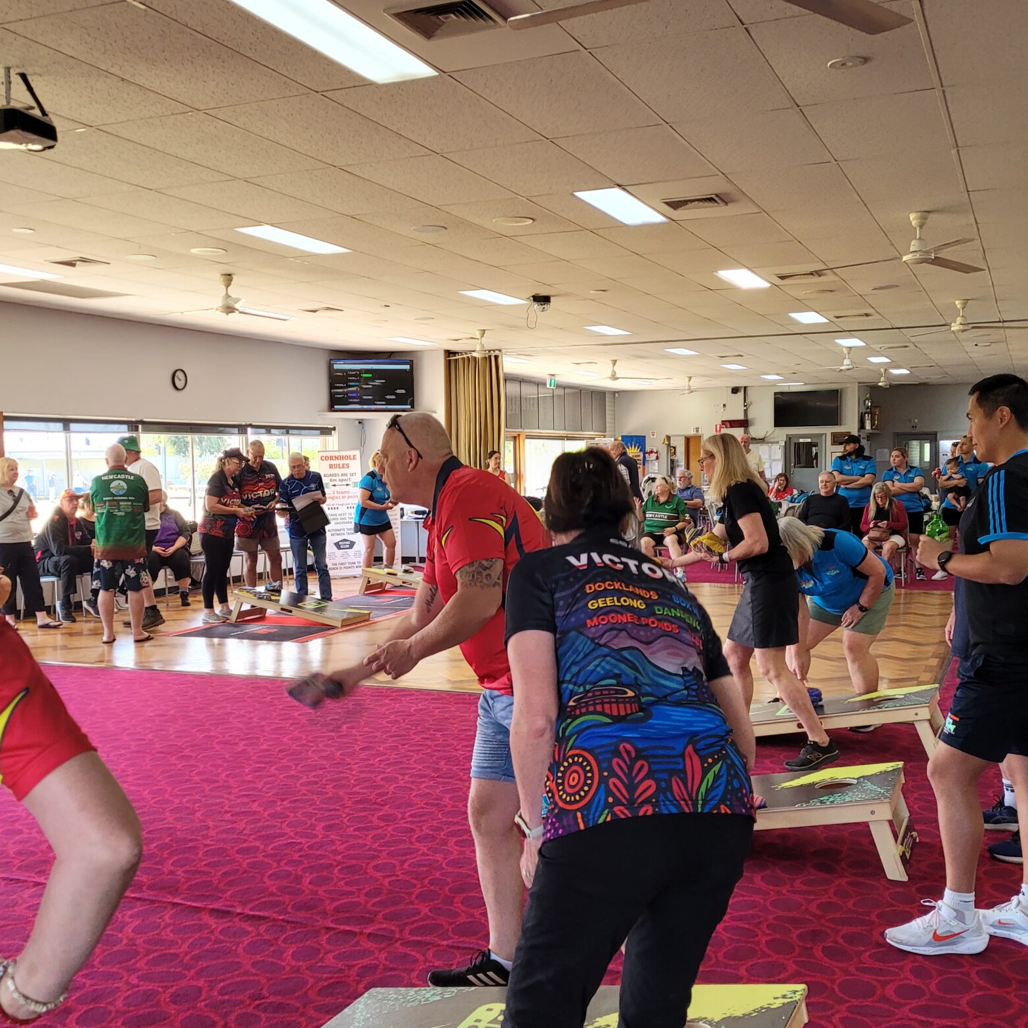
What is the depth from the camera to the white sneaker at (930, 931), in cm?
391.9
